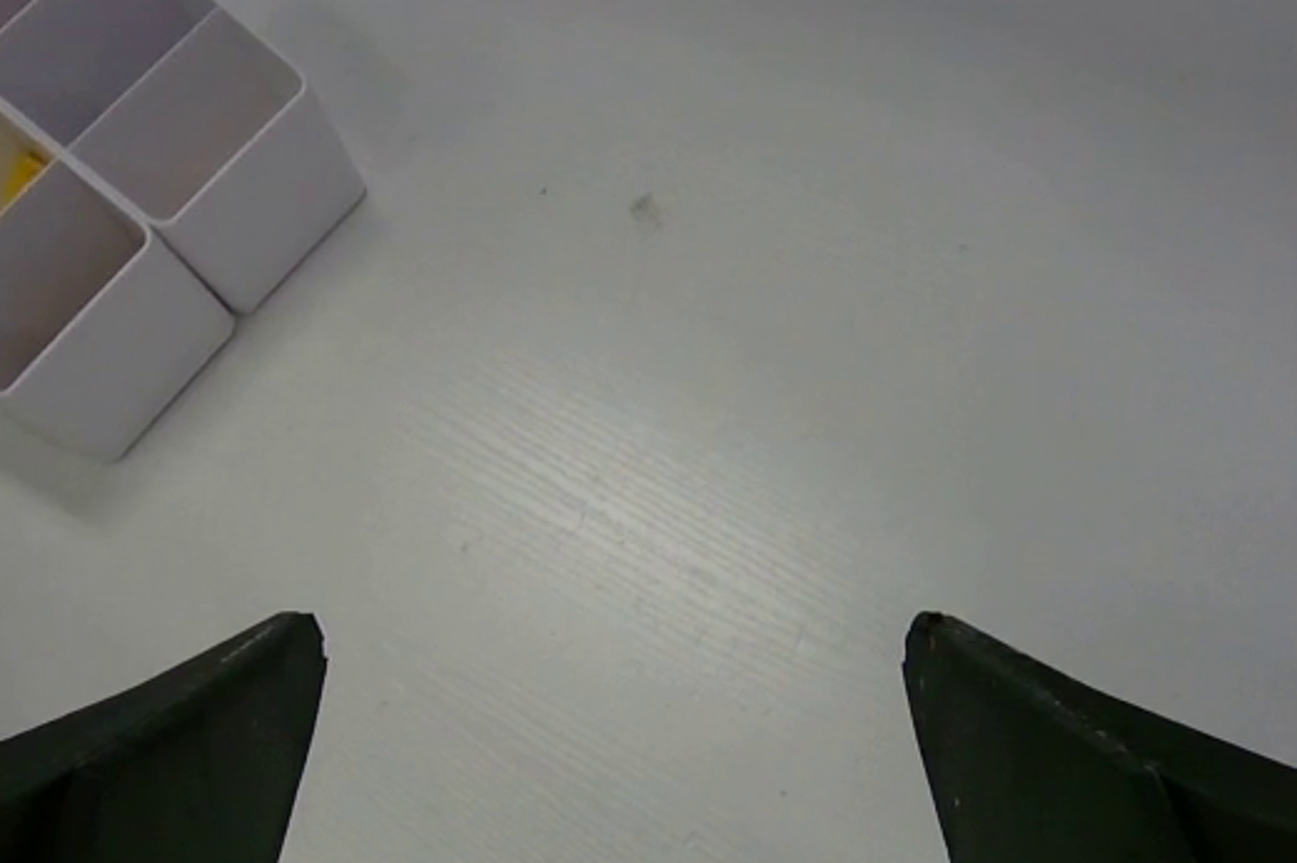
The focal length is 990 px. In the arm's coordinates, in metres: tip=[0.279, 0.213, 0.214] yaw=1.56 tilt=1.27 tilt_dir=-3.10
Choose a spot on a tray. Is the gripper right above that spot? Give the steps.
Tray: at (96, 390)
Where the gripper would land: (722, 801)
Gap right in the picture ≈ -0.255 m
Gap up in the picture ≈ 0.166 m
Picture right, in the arm's axes = (cos(yaw), sin(yaw)) = (cos(1.56), sin(1.56)) = (0.011, 1.000)
Picture up, in the arm's axes = (-sin(yaw), cos(yaw)) = (-1.000, 0.011)
Move = gap right × picture right + gap up × picture up = -0.255 × (0.011, 1.000) + 0.166 × (-1.000, 0.011) = (-0.169, -0.253) m
Goal = tip + move = (0.279, 0.213) + (-0.169, -0.253) = (0.110, -0.040) m
Length of the move = √((-0.169)² + (-0.253)²) = 0.304 m
Lined up (within 0.02 m)? 0.304 ≥ 0.02, so no
